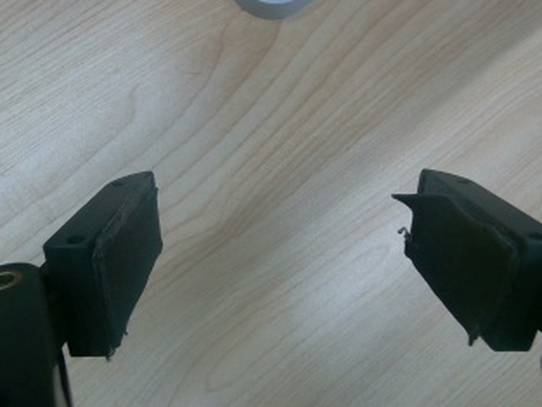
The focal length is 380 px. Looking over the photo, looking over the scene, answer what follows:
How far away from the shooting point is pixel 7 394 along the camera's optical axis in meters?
0.047

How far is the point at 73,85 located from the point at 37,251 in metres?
0.078

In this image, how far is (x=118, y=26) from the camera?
7.00 inches

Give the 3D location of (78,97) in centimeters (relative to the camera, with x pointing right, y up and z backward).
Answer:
(-8.9, 4.9, -17.2)

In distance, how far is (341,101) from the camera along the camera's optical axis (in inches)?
7.38

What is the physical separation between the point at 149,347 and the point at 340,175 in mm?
117

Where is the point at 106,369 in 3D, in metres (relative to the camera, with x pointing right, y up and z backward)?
(-0.071, -0.072, -0.160)

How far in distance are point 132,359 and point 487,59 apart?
9.05 inches

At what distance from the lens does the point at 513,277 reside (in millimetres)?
73

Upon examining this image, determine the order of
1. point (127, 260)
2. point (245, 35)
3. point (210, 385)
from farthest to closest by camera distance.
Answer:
point (245, 35)
point (210, 385)
point (127, 260)

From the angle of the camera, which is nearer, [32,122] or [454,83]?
[32,122]

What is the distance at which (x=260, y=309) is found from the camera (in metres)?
0.171

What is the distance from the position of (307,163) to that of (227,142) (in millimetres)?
39

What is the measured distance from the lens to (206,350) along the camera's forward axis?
166mm

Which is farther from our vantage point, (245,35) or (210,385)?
(245,35)

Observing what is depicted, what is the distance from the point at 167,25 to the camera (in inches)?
7.13

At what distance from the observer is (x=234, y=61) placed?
0.183 meters

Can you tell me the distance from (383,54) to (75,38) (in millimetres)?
151

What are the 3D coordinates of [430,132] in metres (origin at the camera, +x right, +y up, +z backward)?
(0.080, 0.036, -0.192)

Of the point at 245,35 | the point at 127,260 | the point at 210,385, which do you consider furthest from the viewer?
the point at 245,35

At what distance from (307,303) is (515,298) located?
0.352 ft

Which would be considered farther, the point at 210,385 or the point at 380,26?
the point at 380,26

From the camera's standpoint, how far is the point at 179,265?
0.553ft
